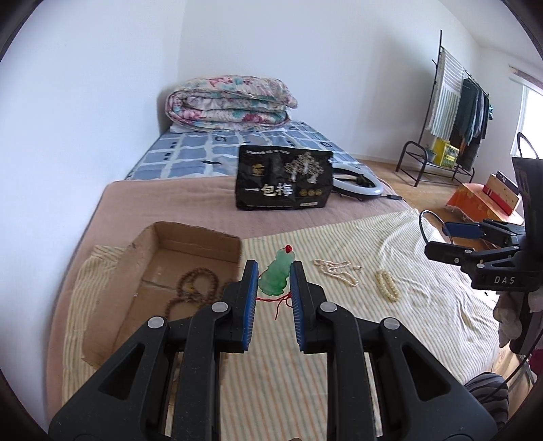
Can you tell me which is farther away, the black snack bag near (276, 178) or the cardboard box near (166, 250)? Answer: Between the black snack bag near (276, 178) and the cardboard box near (166, 250), the greater distance from the camera belongs to the black snack bag.
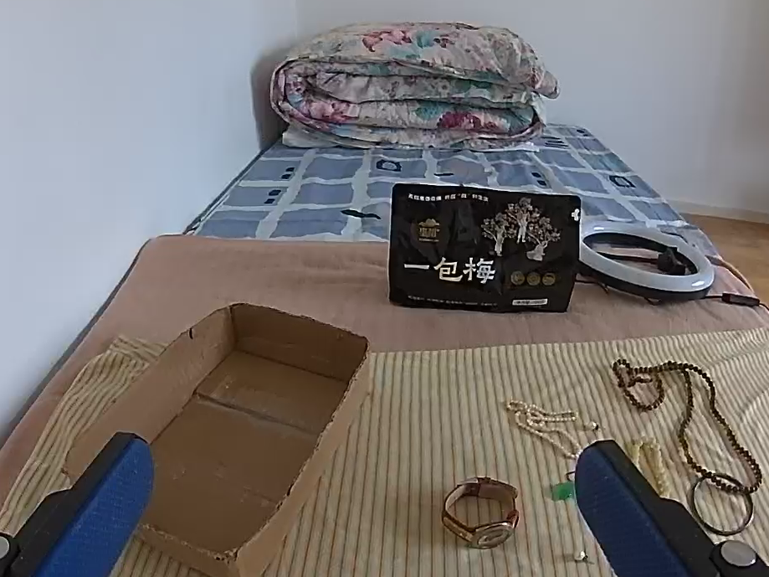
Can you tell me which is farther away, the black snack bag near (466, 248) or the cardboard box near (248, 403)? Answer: Between the black snack bag near (466, 248) and the cardboard box near (248, 403), the greater distance from the camera belongs to the black snack bag.
